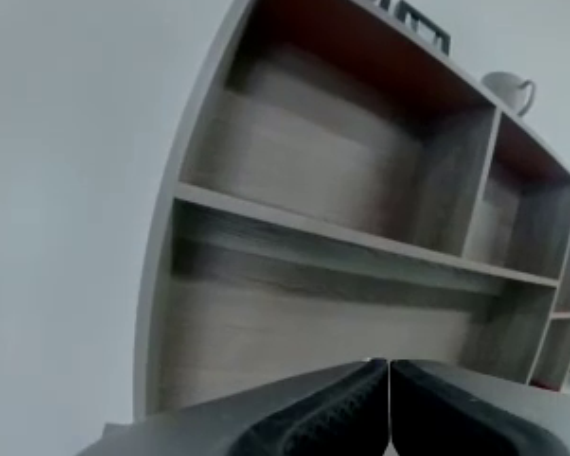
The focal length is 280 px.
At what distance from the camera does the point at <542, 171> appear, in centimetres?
about 39 centimetres

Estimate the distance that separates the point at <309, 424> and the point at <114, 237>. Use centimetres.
about 33 centimetres

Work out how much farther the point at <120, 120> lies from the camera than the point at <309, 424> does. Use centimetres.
about 24 centimetres

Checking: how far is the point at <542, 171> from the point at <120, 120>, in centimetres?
about 67 centimetres

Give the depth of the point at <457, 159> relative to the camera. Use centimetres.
about 33 centimetres

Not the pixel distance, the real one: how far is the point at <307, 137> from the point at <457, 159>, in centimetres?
about 20 centimetres

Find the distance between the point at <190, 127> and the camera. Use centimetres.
about 21 centimetres

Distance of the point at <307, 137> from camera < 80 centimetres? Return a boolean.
true

